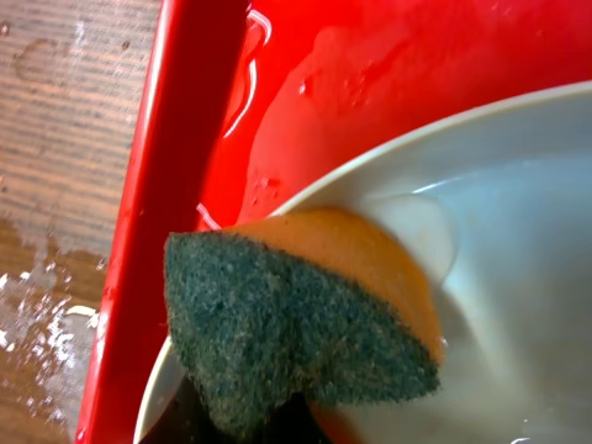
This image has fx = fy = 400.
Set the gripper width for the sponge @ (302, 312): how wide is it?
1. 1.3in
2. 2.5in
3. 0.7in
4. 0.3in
1. 1.3in
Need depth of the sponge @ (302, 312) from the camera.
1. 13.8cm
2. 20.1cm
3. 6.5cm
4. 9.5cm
3. 6.5cm
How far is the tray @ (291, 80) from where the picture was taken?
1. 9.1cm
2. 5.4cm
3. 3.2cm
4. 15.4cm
1. 9.1cm
